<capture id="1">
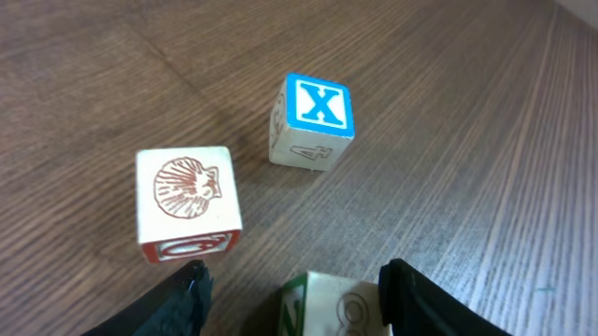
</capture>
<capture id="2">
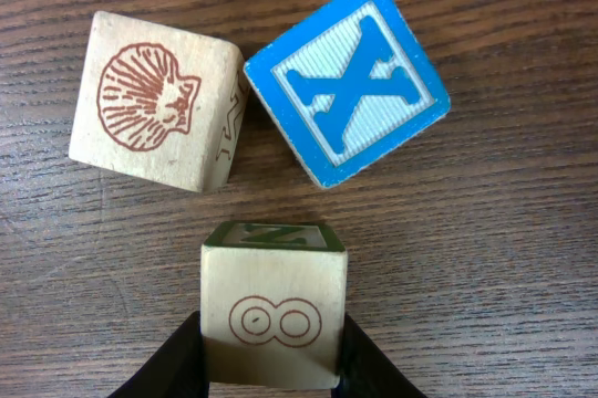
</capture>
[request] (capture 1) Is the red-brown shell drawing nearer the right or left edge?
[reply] left
